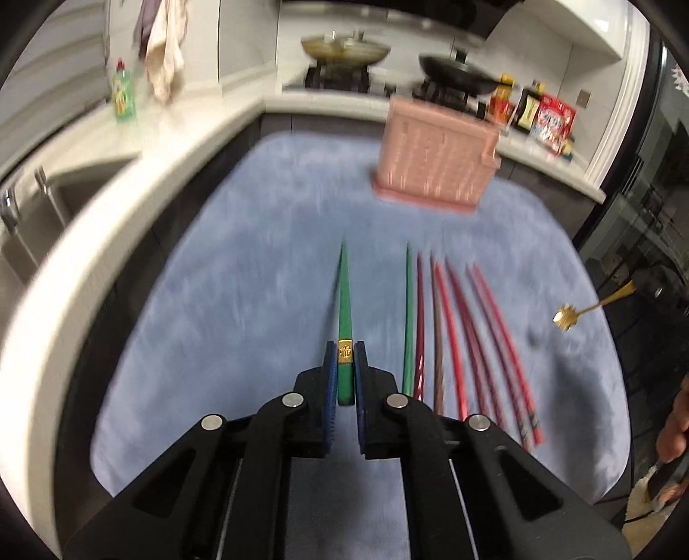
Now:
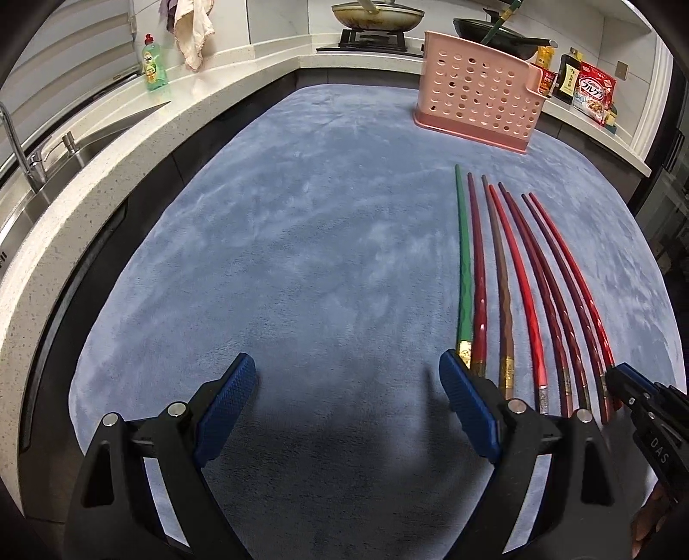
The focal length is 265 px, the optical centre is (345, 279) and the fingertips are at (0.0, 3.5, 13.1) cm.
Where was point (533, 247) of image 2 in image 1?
[469, 322]
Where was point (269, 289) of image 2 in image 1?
[263, 382]
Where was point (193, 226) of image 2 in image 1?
[186, 315]
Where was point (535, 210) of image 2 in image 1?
[476, 282]
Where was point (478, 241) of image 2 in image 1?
[420, 326]
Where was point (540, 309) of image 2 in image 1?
[469, 378]
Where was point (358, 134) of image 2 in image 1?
[321, 211]
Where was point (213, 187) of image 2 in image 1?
[196, 271]
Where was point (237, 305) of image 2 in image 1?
[240, 395]
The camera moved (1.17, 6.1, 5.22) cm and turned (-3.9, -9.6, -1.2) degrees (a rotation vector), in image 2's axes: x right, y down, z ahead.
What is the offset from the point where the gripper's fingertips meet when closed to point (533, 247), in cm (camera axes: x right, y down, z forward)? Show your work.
In image 1: (469, 322)
Lens distortion: too large to triangulate
Depth by eye ≈ 18.8 cm
Right of the camera ≈ 16.5 cm
Down from the camera ≈ -2.8 cm
Offset = (right, down, depth) − fingertips = (16.5, -2.8, 18.8) − (0.0, 3.5, 13.1) = (16.5, -6.3, 5.7) cm
Would the fingertips close on that exact spot? no
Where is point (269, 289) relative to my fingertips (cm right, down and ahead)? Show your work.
In image 1: (263, 382)
Lens distortion: too large to triangulate
Depth by eye ≈ 15.9 cm
Right of the camera = (x − centre x) × depth ÷ focal length = (269 − 345) × 15.9 ÷ 265 = -4.6 cm
Down from the camera = (y − centre y) × depth ÷ focal length = (289 − 279) × 15.9 ÷ 265 = 0.6 cm
Offset = (right, down, depth) − fingertips = (-4.6, 0.6, 15.9) − (0.0, 3.5, 13.1) = (-4.6, -2.9, 2.8) cm
Would the fingertips close on that exact spot? no
